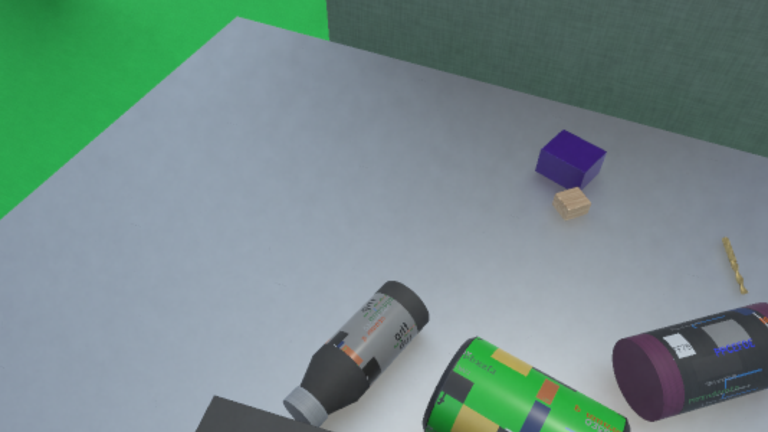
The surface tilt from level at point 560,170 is 90°.
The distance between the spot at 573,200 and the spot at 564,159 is 4.2 centimetres.
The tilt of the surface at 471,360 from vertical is 83°.
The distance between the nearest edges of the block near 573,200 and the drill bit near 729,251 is 11.5 centimetres.
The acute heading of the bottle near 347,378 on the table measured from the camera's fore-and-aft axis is 40°.
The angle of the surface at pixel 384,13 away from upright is 0°.
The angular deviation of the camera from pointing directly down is 41°.
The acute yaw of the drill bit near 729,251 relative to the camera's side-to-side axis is 85°.
